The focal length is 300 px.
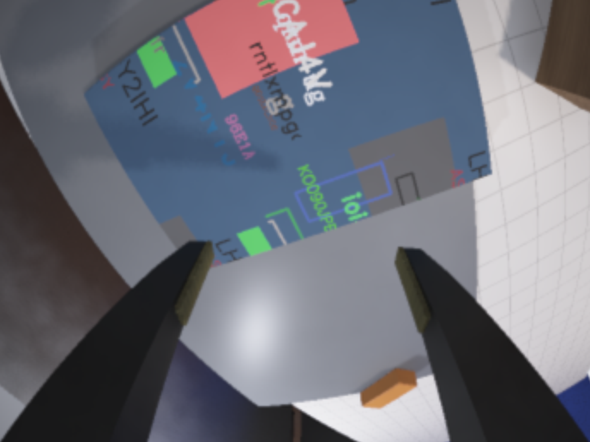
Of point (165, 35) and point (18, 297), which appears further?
point (18, 297)

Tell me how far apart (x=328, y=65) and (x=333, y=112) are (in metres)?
0.023

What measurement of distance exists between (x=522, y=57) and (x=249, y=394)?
0.440 m

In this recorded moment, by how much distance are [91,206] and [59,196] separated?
0.418 metres

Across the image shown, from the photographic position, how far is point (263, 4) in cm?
11.1

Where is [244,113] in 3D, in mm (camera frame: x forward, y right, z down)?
(141, -26, -54)

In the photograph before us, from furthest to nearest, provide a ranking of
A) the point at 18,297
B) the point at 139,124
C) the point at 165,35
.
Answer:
1. the point at 18,297
2. the point at 139,124
3. the point at 165,35

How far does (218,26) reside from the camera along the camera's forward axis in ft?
0.384

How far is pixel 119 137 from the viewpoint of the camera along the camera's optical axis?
149 millimetres

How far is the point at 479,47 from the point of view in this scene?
0.124 meters

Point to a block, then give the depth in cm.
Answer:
[578, 40], 8.4 cm

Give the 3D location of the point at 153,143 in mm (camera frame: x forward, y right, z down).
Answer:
(151, -81, -43)

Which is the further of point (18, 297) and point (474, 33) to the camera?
point (18, 297)

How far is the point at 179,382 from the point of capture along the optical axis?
557 millimetres

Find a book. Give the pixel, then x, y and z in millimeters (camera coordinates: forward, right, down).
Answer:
[301,101], at (136, 2, -58)

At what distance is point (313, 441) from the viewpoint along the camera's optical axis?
80.1 centimetres

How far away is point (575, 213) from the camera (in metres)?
0.175

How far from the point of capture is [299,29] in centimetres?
11.7

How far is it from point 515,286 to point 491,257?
0.062 meters
